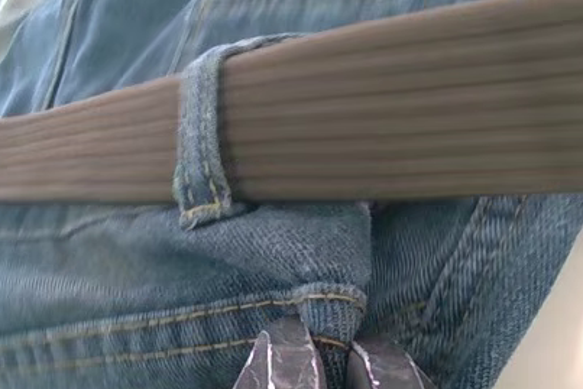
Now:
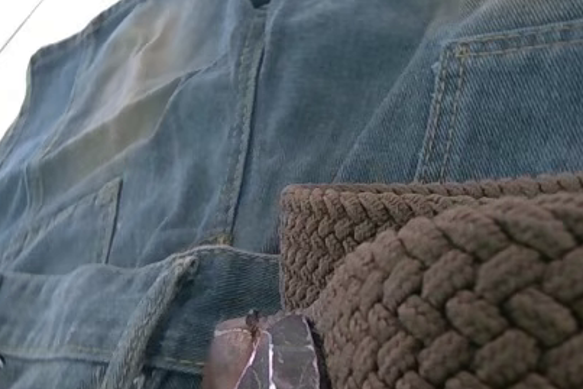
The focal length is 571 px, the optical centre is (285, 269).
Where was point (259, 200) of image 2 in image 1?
hidden
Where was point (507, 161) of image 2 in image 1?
hidden
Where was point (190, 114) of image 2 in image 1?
[32, 44]
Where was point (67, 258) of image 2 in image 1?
out of view
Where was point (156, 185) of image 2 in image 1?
out of view
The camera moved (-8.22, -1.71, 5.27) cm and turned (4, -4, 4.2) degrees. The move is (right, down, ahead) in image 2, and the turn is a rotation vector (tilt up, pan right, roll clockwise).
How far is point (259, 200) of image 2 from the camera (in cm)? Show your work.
Match in image 1: hidden, so can't triangulate
Depth ≈ 22.2 cm
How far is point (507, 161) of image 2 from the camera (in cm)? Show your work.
Match in image 1: hidden, so can't triangulate
Depth ≈ 16.6 cm
